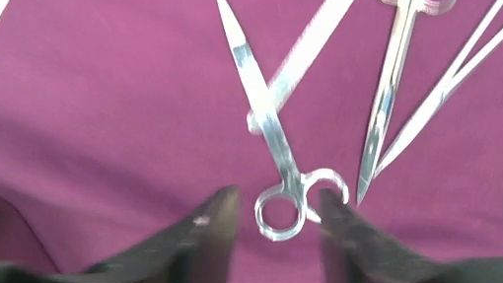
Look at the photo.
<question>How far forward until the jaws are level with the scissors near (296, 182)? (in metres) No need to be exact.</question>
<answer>About 0.04 metres.</answer>
